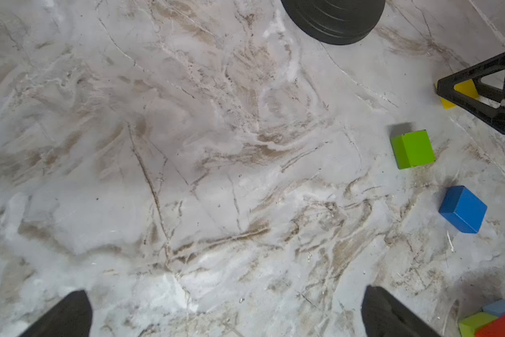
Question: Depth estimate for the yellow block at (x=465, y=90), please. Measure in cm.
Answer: 28.7

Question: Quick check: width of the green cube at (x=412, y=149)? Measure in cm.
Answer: 3.4

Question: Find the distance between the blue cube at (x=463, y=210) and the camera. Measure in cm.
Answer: 25.3

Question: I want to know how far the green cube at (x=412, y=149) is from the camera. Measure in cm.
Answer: 25.5

